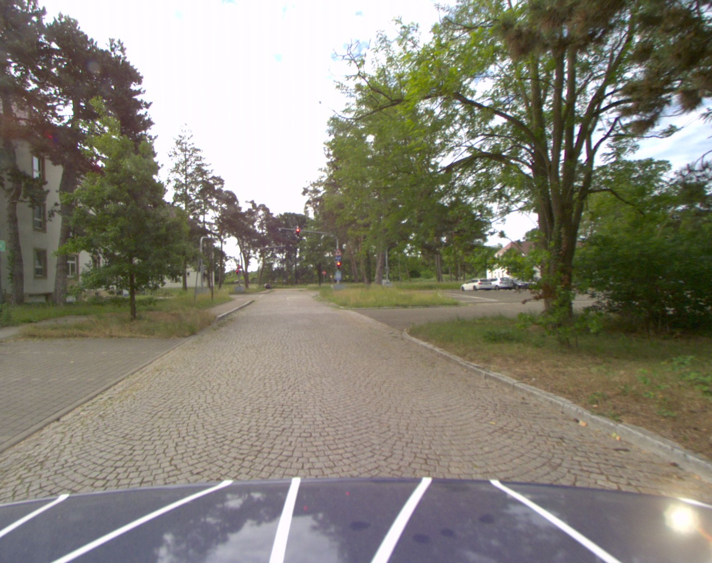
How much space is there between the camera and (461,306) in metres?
23.1

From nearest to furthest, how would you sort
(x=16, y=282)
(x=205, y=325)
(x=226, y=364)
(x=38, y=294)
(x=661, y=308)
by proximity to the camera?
1. (x=226, y=364)
2. (x=661, y=308)
3. (x=205, y=325)
4. (x=16, y=282)
5. (x=38, y=294)

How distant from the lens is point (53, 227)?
26.3 m

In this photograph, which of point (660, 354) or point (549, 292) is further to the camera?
point (660, 354)

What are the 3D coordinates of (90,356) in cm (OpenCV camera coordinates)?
(-653, 183, 852)

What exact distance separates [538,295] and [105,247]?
558 inches

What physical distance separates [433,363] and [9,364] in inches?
363

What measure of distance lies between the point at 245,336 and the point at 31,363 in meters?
5.53

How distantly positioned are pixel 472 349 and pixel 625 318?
4035 millimetres

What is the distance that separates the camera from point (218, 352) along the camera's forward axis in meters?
9.27

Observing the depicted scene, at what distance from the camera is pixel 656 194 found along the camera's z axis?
11924 mm

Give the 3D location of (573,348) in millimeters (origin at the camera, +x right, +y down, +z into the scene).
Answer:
(4268, 1363, 8650)

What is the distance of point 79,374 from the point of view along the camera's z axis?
689 centimetres

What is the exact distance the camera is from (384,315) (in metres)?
18.3

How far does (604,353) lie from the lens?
8.22 meters

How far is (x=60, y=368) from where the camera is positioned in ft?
23.8

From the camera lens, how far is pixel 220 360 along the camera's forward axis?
8088mm

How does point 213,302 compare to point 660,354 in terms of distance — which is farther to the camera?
point 213,302

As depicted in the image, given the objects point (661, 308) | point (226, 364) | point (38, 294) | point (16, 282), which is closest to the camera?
point (226, 364)

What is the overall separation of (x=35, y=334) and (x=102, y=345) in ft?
8.13

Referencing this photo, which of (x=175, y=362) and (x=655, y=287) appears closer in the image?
(x=175, y=362)

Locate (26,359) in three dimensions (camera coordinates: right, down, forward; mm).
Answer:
(-7719, 1826, 7907)

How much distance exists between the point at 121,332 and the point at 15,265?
1368 cm
